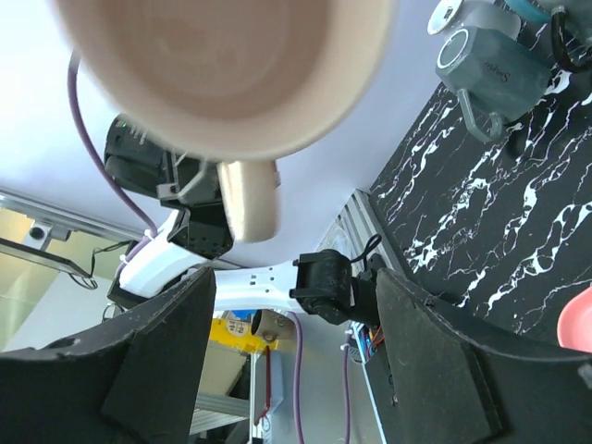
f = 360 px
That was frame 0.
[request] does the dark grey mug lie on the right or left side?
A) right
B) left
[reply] A)
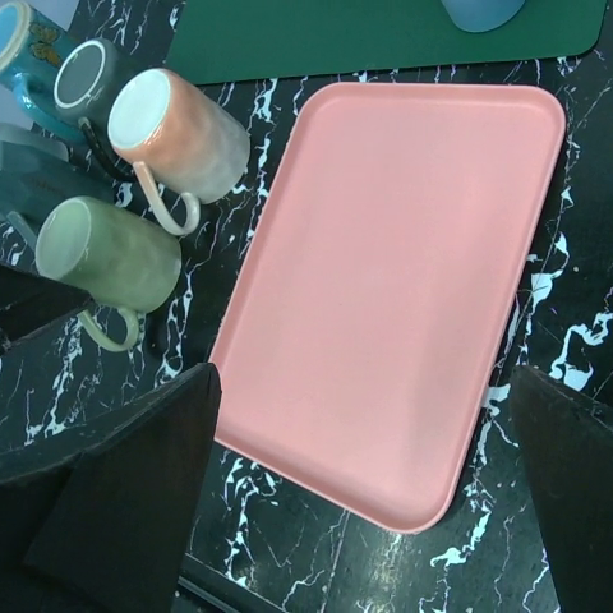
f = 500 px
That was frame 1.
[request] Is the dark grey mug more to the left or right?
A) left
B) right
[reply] A)
